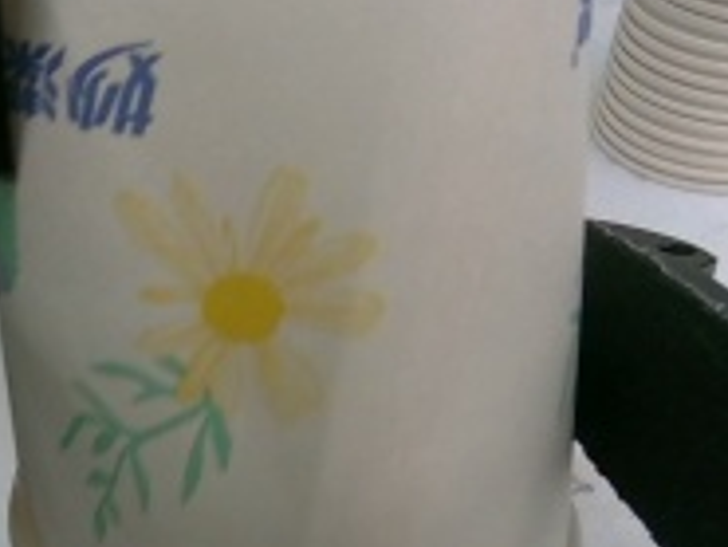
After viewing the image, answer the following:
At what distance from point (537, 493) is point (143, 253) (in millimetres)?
51

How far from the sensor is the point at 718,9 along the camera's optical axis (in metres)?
0.29

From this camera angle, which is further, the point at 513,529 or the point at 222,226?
the point at 513,529

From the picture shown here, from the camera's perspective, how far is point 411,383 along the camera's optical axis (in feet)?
0.26

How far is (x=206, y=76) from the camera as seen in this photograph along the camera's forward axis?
0.07 metres

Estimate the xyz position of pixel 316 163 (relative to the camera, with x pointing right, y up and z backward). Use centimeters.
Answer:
(-0.4, 0.9, -7.2)

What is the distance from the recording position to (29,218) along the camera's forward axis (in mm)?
75

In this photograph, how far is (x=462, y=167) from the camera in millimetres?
77

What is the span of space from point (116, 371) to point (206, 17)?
3.2 cm

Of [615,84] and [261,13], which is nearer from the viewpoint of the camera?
[261,13]

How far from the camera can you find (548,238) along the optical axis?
0.290ft

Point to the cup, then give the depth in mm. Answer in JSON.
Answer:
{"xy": [297, 289], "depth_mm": 75}

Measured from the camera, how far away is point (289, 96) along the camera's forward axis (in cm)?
7.0

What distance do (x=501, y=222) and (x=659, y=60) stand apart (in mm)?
245

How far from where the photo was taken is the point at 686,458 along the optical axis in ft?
0.31

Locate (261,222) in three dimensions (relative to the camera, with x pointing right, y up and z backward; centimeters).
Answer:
(-0.9, 0.4, -7.3)

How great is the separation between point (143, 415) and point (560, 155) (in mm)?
46
